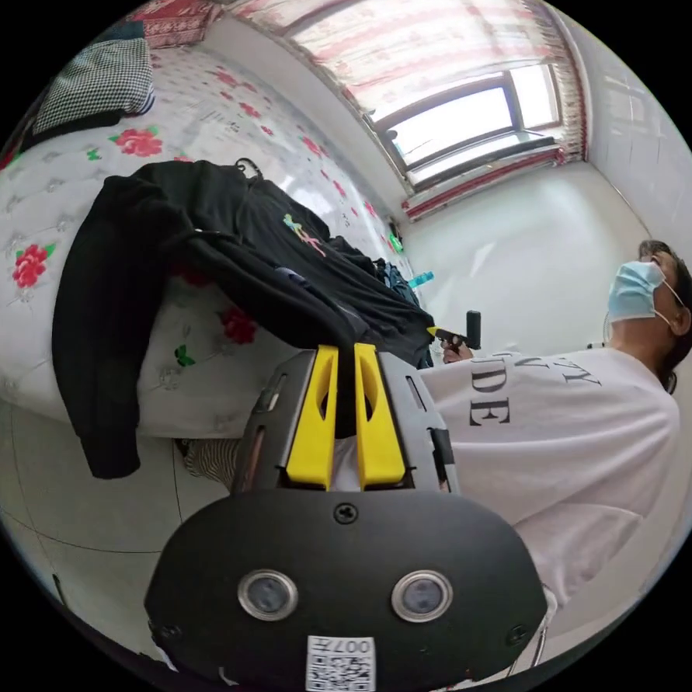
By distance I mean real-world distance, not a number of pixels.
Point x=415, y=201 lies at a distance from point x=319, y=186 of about 162 centimetres.
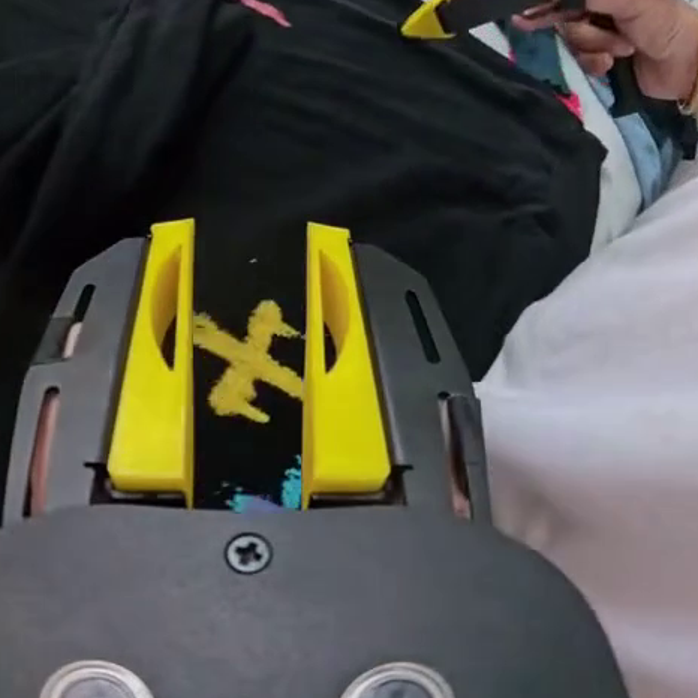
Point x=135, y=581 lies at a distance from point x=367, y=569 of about 3 centimetres.
